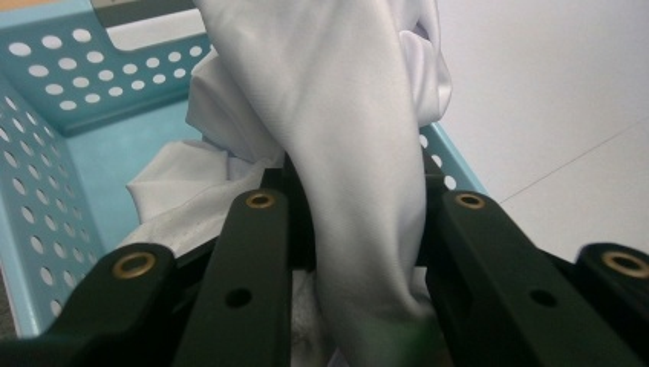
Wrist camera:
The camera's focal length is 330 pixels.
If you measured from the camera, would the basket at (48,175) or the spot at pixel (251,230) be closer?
the spot at pixel (251,230)
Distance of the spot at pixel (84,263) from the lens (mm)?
That's 179 millimeters.
